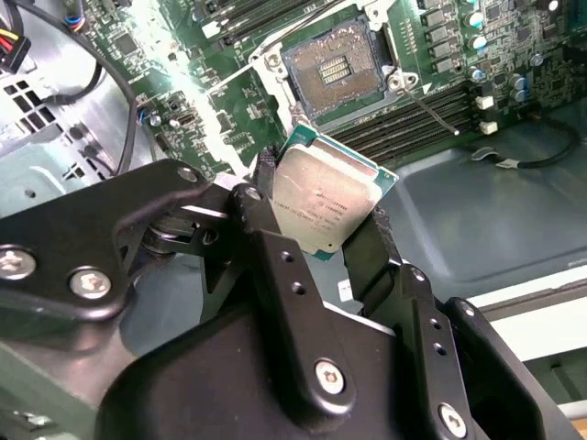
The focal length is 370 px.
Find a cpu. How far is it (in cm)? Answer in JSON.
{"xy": [326, 197], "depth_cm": 14.7}
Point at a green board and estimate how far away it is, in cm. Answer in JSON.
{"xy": [228, 102], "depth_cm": 26.2}
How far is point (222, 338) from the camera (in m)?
0.069
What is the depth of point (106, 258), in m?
0.069
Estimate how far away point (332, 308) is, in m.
0.092
